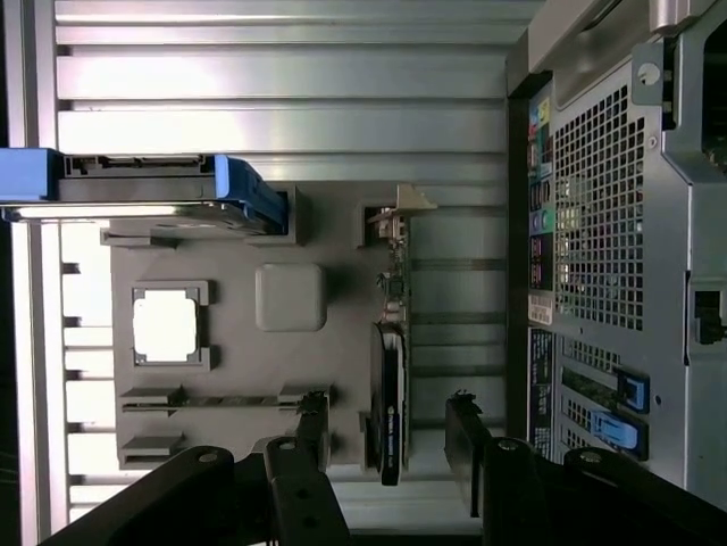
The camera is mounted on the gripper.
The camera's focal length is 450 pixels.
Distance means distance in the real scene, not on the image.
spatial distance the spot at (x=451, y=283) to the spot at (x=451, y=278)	0.4 cm
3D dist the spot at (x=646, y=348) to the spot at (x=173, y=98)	33.8 cm
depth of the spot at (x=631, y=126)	19.9 cm
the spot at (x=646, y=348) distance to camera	18.8 cm
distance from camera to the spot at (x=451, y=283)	33.2 cm
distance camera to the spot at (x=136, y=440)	31.8 cm
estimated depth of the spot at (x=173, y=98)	32.9 cm
